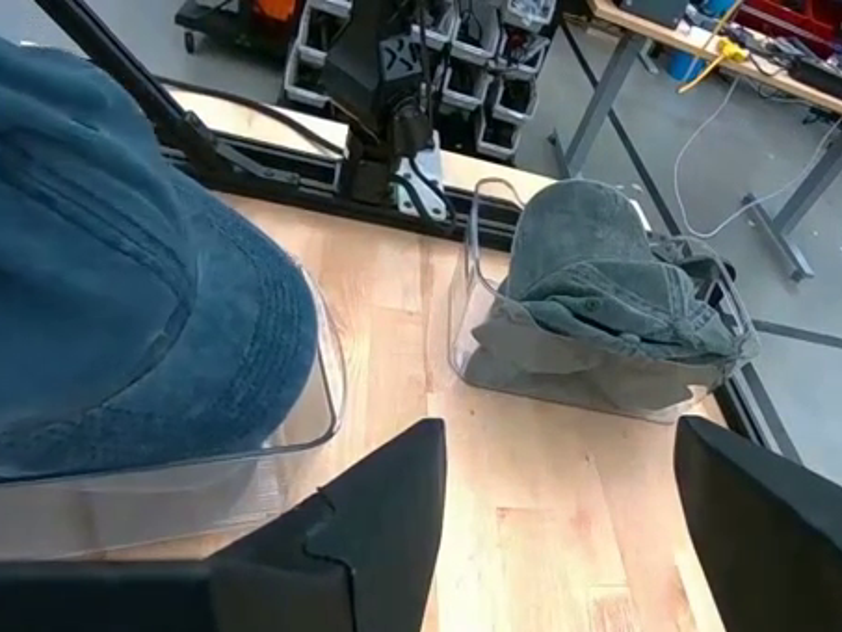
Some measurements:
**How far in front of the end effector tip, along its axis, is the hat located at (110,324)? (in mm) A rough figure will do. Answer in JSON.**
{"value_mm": 105}

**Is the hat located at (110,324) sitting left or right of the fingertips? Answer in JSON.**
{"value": "left"}

